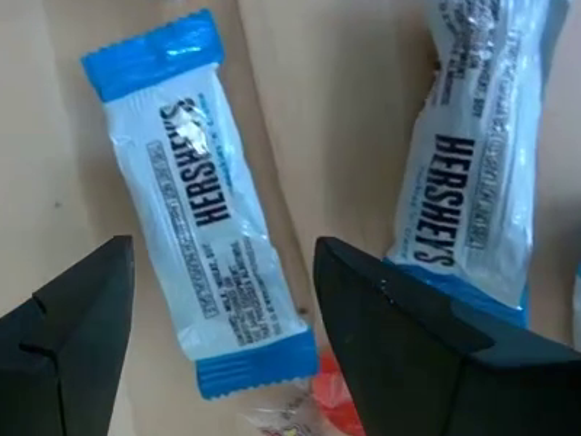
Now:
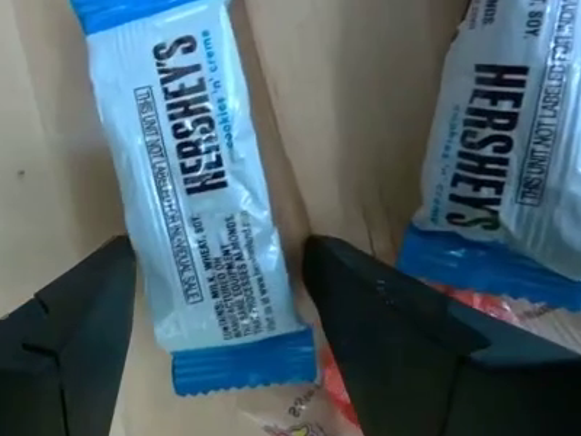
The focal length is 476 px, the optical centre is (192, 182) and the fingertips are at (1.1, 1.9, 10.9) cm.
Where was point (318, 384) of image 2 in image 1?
[306, 391]
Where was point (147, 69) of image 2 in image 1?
[156, 126]
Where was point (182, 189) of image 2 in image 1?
[193, 223]
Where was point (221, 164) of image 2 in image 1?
[223, 200]
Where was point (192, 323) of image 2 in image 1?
[211, 333]
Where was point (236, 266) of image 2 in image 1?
[243, 283]
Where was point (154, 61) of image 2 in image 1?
[162, 120]
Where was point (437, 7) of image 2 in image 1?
[410, 77]
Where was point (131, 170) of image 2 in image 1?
[150, 210]
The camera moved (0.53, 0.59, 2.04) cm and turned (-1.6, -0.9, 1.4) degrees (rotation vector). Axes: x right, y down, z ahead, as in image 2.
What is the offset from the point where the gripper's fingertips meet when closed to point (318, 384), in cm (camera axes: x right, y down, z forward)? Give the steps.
Match in image 1: (306, 391)
Lens distortion: small, but the point shifts too little to triangulate reliably
Depth by eye ≈ 11.1 cm
Right of the camera = (x - centre x) * depth / focal length = (318 - 192) * 11.1 / 476 = 2.9 cm
Down from the camera = (y - centre y) * depth / focal length = (384 - 182) * 11.1 / 476 = 4.7 cm
From the fingertips = (right, down, depth) - fingertips = (2.9, 4.7, 11.1) - (1.1, 1.9, 10.9) = (1.8, 2.8, 0.2) cm
Between the fingers? no
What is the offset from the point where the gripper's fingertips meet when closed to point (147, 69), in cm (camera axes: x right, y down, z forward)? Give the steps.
Match in image 1: (156, 126)
Lens distortion: small
Corrected for the turn = (156, 126) rotated by (1.6, 0.9, -1.4) degrees = (162, 113)
Disparity in y = 113 - 69 = 44 px
Pixels from centre = 113 - 182 = -69 px
Depth = (focal length * move down - pixels from centre * move ahead) / disparity = (476 * 0.59 - (-69) * 2.04) / 44 = (280.84 - (-140.76)) / 44 = 421.6 / 44 = 9.6 cm
Right of the camera = (x - centre x) * depth / focal length = (147 - 192) * 9.6 / 476 = -0.9 cm
Down from the camera = (y - centre y) * depth / focal length = (69 - 182) * 9.6 / 476 = -2.3 cm
From the fingertips = (right, down, depth) - fingertips = (-0.9, -2.3, 9.6) - (1.1, 1.9, 10.9) = (-2.0, -4.2, -1.3) cm
Between the fingers? no
